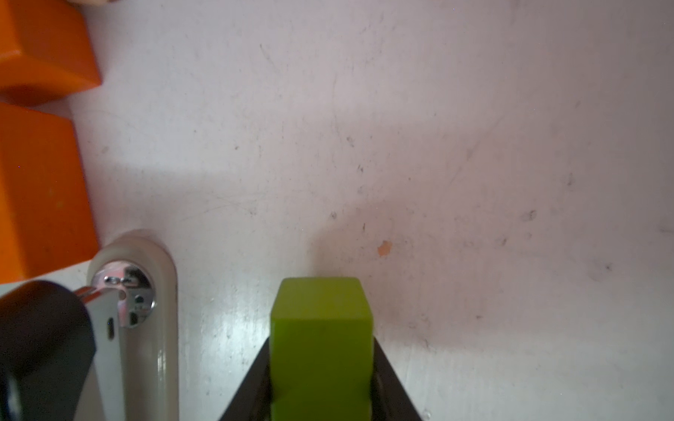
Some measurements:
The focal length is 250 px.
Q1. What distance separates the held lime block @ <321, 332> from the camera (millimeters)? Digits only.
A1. 74

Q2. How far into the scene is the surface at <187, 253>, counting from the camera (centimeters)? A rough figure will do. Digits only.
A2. 11

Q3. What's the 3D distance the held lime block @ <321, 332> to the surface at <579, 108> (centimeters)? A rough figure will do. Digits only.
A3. 13

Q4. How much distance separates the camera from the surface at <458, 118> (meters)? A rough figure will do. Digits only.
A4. 0.11

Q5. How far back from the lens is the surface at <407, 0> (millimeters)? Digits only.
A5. 103

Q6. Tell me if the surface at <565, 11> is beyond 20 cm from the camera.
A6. no

